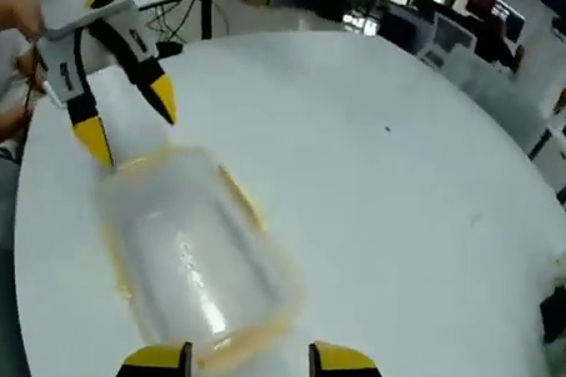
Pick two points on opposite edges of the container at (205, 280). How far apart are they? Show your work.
Physical span ≈ 15.6 cm
Edges: (127, 299), (258, 215)
Apparent span = √((258 − 127)² + (299 − 215)²) = 156 px
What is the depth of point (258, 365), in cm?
20.1
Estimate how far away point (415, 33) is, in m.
2.42
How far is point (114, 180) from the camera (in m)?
0.30
